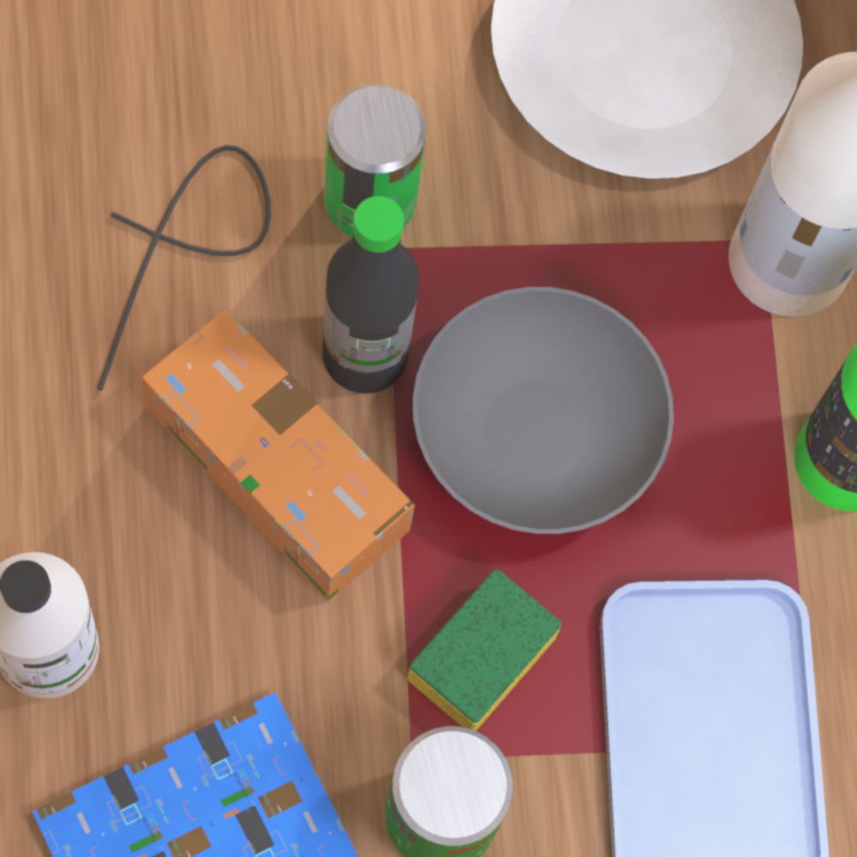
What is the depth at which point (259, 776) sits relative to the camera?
62.77 inches

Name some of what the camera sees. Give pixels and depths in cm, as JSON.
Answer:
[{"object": "can", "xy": [448, 794], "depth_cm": 149.6}]

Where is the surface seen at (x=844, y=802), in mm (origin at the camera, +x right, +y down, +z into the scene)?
(277, 249, 1622)

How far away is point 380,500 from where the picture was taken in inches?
63.25

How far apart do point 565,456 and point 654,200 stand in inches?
8.23

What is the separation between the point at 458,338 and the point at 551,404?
8.1 centimetres

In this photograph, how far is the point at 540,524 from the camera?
164.2 centimetres

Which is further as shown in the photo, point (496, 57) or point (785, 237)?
point (496, 57)

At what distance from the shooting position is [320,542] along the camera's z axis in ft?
5.231

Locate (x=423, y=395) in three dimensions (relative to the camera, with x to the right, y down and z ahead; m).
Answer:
(-0.003, -0.022, 1.656)

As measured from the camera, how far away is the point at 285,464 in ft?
5.284

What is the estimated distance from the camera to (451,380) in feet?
5.515

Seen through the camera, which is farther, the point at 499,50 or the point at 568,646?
the point at 499,50

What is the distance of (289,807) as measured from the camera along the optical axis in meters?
1.589

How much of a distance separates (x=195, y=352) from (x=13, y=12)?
1.064 ft

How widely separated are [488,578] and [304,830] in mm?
204

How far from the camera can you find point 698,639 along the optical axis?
1649 millimetres
